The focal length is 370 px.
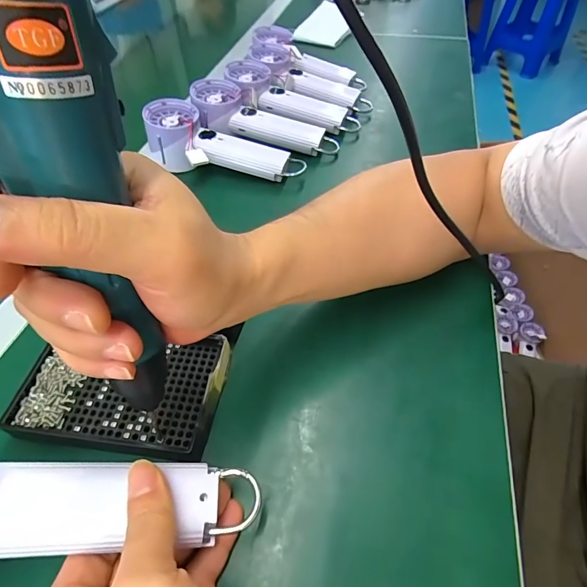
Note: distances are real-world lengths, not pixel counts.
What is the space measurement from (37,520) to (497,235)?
34.8 centimetres

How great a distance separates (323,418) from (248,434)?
56 millimetres

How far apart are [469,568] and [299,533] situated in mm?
100

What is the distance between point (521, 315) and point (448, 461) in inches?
42.64

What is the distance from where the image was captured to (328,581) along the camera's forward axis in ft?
0.700

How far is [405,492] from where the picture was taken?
242 mm

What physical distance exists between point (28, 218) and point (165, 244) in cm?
4.0

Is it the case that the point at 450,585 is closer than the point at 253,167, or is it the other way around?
the point at 450,585

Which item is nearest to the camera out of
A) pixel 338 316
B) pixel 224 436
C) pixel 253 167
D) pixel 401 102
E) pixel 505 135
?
pixel 401 102

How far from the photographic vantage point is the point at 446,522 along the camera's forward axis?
0.756ft

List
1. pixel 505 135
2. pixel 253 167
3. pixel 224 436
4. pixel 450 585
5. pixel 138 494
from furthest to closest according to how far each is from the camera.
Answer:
pixel 505 135 → pixel 253 167 → pixel 224 436 → pixel 450 585 → pixel 138 494

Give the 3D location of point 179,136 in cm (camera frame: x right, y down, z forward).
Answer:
(-13.2, -18.2, 43.2)

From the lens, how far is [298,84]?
533 millimetres

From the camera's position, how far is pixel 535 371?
42.5 centimetres

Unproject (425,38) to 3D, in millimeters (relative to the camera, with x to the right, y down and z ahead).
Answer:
(261, -504, 737)

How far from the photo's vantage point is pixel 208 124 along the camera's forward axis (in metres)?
0.470

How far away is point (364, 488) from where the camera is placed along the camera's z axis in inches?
9.57

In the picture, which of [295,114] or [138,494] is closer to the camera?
[138,494]

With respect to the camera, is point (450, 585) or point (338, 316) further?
point (338, 316)

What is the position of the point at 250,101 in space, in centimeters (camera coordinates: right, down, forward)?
(-5.7, -25.5, 49.5)

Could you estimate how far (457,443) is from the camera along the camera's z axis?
257 mm

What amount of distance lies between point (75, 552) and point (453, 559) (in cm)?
20.5

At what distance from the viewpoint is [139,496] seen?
18.2cm
